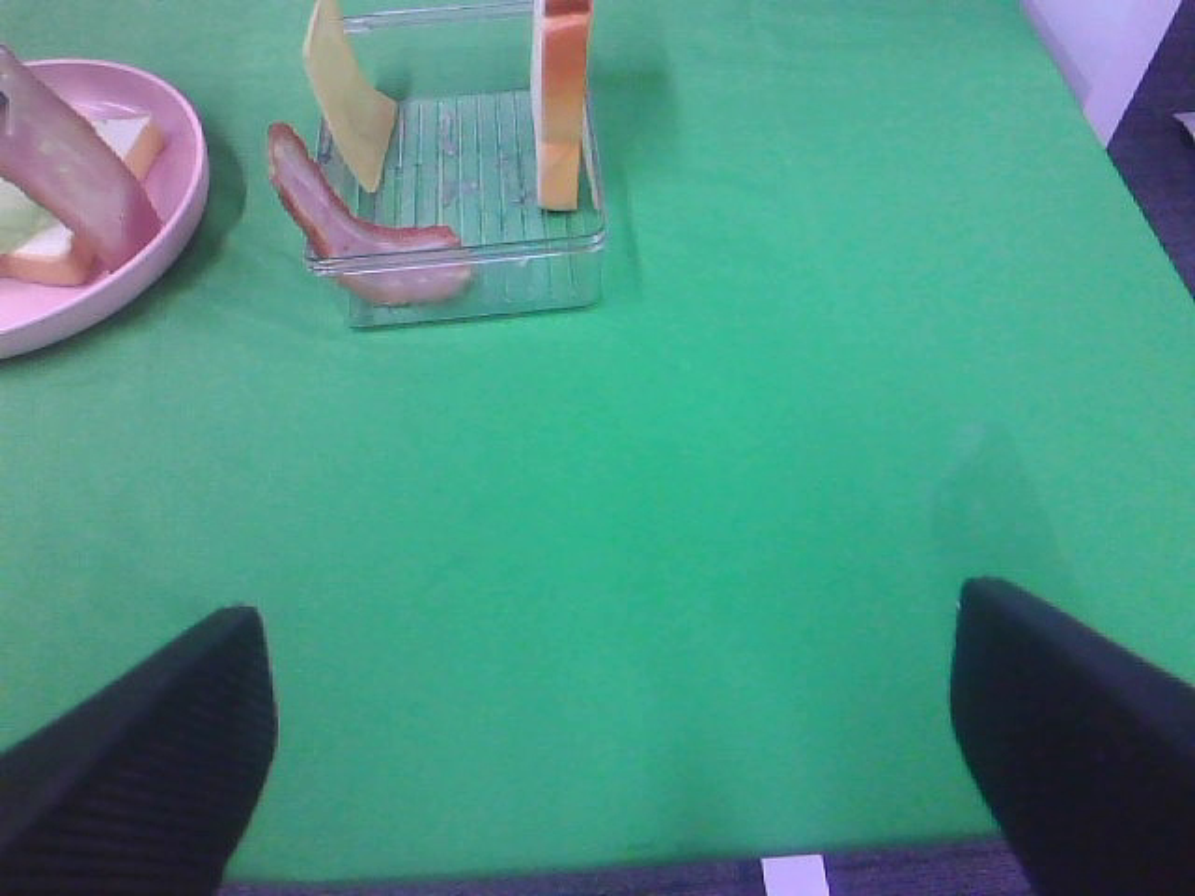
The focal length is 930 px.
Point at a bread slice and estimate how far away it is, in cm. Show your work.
Position in the image: (557, 111)
Opposite edges: (532, 103), (583, 106)
Size in the image = sqrt((583 - 532)^2 + (106 - 103)^2) = 51 px
Real size ≈ 2.3 cm
Distance = focal length * real size / size in the image = 930 * 2.3 / 51 = 41.9 cm
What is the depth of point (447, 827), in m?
0.312
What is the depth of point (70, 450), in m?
0.404
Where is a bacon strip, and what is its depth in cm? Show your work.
Position in the image: (51, 154)
Opposite edges: (27, 195), (90, 126)
Size in the image = sqrt((90 - 27)^2 + (195 - 126)^2) = 93 px
Real size ≈ 4.2 cm
Distance = focal length * real size / size in the image = 930 * 4.2 / 93 = 42.0 cm
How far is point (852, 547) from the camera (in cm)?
36.5
